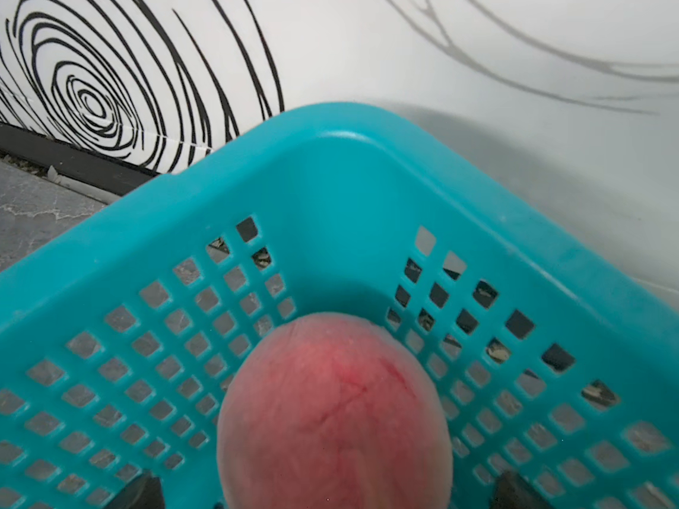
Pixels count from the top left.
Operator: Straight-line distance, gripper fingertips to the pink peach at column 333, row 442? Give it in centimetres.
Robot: 0.6 cm.
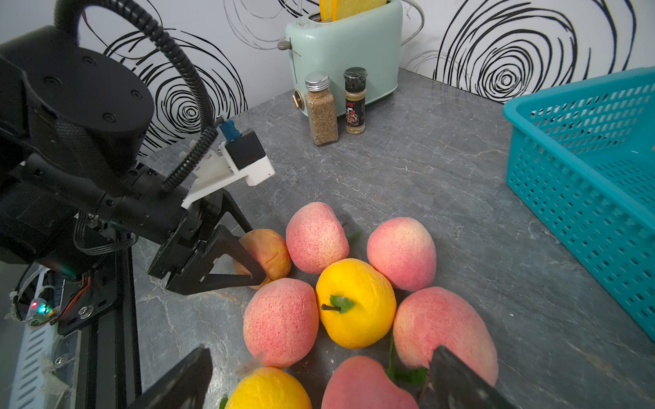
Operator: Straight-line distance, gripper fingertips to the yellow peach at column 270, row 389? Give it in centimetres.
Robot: 11.4 cm.
